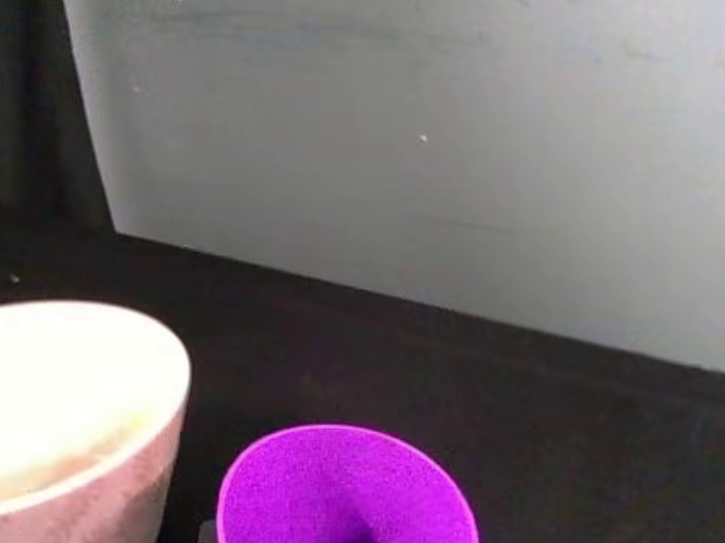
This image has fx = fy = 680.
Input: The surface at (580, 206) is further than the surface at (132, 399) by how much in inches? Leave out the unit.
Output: 16.7
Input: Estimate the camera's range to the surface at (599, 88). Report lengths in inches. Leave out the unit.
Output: 25.6
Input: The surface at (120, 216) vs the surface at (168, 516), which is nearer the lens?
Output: surface at (168, 516)
